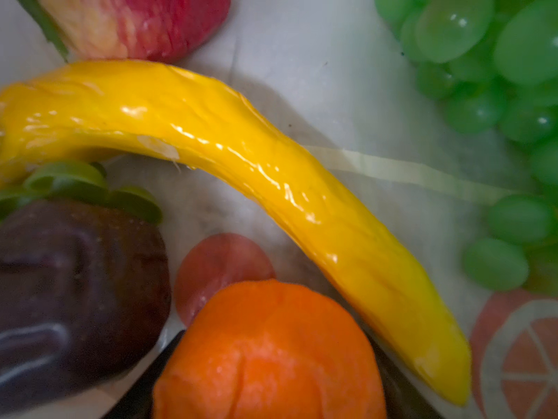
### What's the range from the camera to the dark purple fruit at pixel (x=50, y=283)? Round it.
5cm

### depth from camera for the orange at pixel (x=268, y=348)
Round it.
6cm

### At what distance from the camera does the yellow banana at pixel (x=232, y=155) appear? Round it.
7cm

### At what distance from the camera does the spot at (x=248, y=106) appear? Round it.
8cm

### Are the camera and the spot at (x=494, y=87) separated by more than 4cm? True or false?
true

